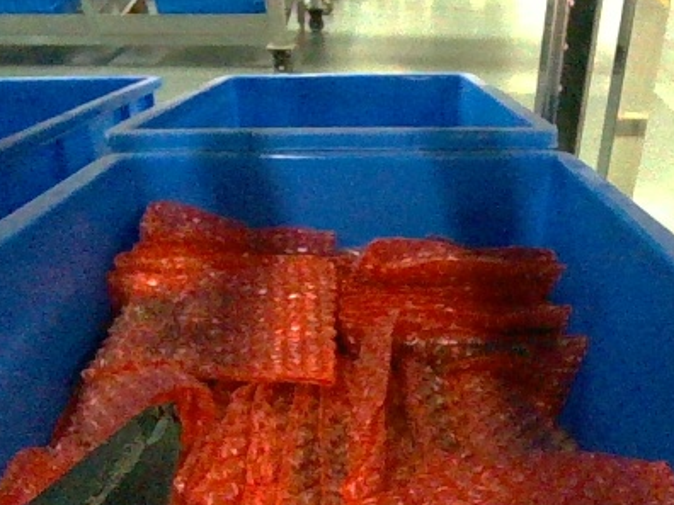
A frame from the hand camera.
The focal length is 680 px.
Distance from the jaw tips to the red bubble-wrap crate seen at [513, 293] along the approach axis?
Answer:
It's 30.3 cm.
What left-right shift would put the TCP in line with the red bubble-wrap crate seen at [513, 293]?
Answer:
Approximately 6.8 cm to the right.
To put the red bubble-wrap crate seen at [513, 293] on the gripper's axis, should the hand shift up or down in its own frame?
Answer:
Shift down.
